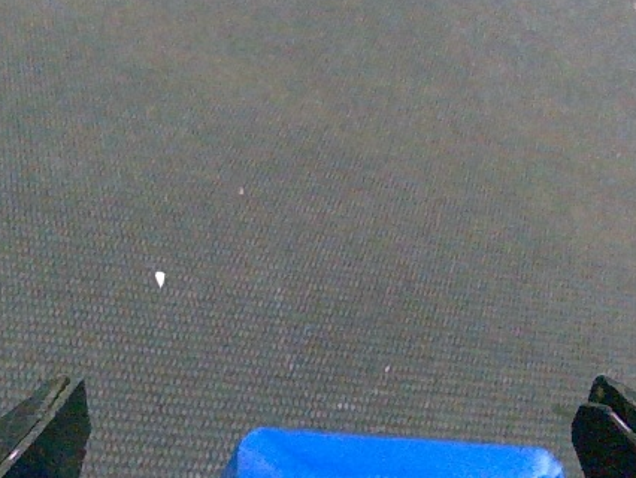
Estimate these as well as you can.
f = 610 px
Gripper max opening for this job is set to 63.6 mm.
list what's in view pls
grey textured surface, blue object, two dark gripper tips, small white specks
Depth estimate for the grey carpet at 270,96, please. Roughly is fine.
9 in
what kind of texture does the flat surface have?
It has a fine ribbed or woven look, with rows of small bumps.
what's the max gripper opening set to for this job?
63.6 mm
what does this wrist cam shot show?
A grey textured surface with a few pale specks, a bright blue object partly cut off at the bottom edge, and dark gripper tips in the two lower corners.
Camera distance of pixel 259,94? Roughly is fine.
9 in
